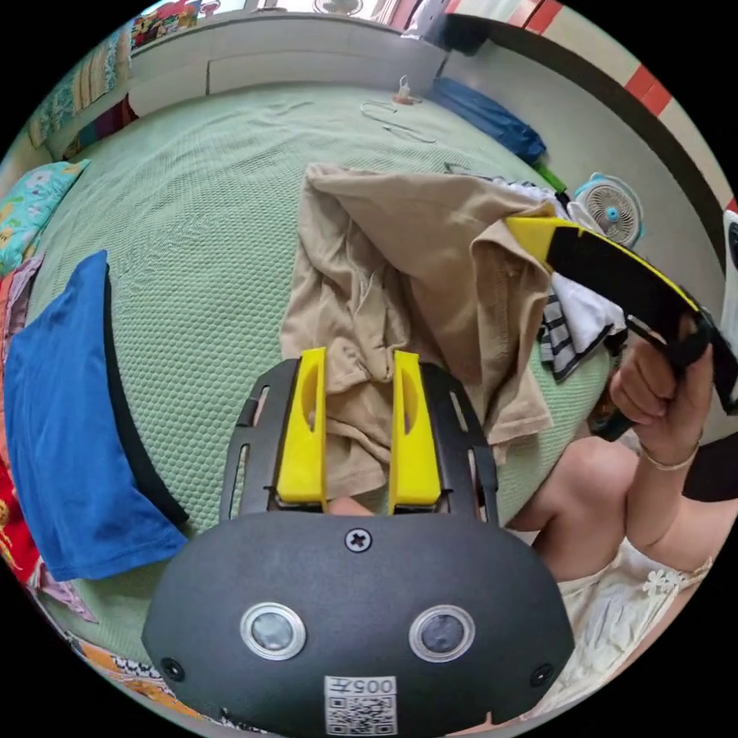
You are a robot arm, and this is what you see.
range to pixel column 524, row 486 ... 26 centimetres
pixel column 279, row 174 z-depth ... 28 centimetres
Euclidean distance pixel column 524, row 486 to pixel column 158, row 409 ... 45 centimetres
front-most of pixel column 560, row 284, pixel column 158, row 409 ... pixel column 158, row 409
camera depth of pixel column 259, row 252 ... 23 centimetres
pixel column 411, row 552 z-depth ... 5 centimetres
